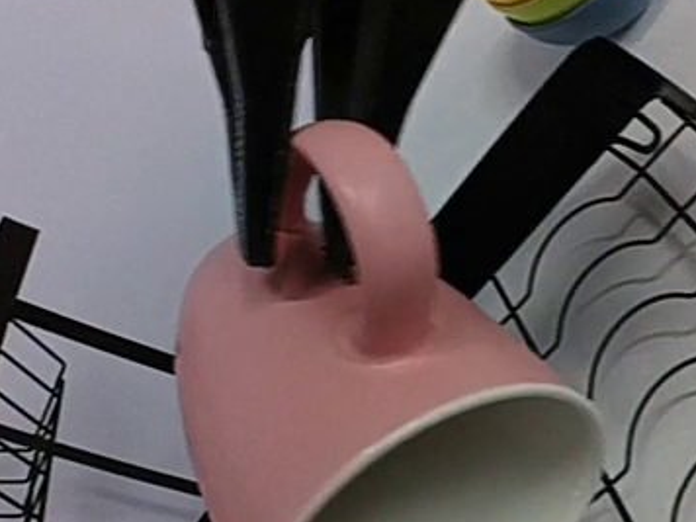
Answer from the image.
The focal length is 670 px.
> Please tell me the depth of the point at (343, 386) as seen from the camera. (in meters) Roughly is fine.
It's 0.11 m away.
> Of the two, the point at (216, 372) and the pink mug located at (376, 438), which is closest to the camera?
Going with the pink mug located at (376, 438).
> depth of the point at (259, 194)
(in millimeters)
Maybe 120 mm.
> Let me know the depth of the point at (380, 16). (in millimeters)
115 mm, roughly.
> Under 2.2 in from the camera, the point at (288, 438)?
No.
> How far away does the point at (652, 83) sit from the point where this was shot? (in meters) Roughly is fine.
Around 0.26 m.
